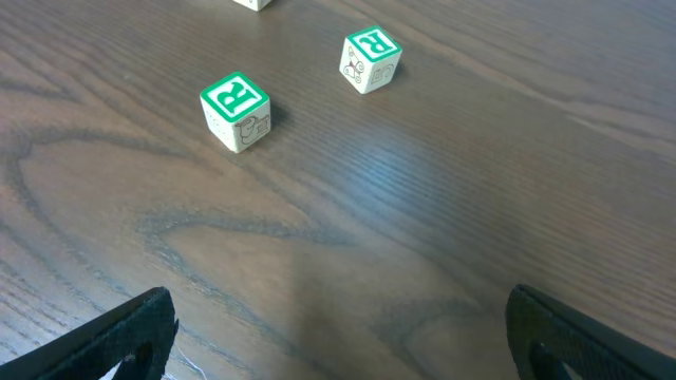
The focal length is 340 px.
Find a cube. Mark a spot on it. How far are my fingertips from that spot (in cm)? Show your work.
Where the fingertips would meet: at (334, 314), depth ≈ 9.5 cm
Cube: at (236, 103), depth ≈ 19.4 cm
Forward = object depth - fingertip depth = 19.4 - 9.5 = 9.9 cm
Right of the fingertips ≈ -5.6 cm
Down from the fingertips ≈ -8.3 cm
Straight-line distance = √(forward² + right² + down²) = √(9.9² + (-5.6)² + (-8.3)²) = 14.1 cm
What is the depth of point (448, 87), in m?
0.267
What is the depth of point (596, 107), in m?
0.280
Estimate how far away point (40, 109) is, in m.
0.208
